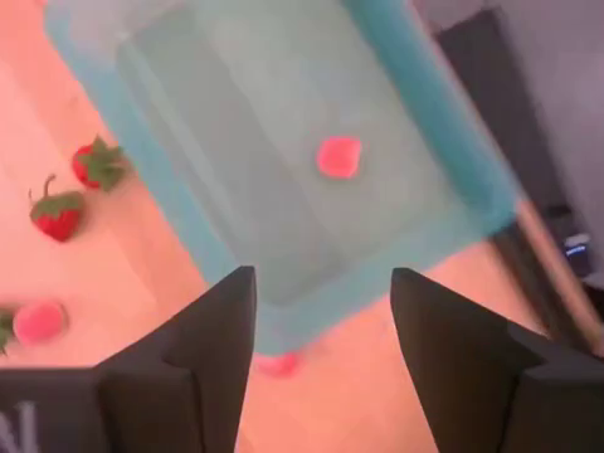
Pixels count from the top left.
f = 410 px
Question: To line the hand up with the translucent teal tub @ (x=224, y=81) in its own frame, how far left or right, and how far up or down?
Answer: 0.050 metres left and 0.050 metres up.

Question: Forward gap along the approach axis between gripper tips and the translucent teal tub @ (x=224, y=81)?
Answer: Approximately 0.227 metres.

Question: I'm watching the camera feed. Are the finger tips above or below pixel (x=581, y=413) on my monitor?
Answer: Above.

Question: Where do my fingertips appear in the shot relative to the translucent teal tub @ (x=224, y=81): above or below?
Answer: Below.

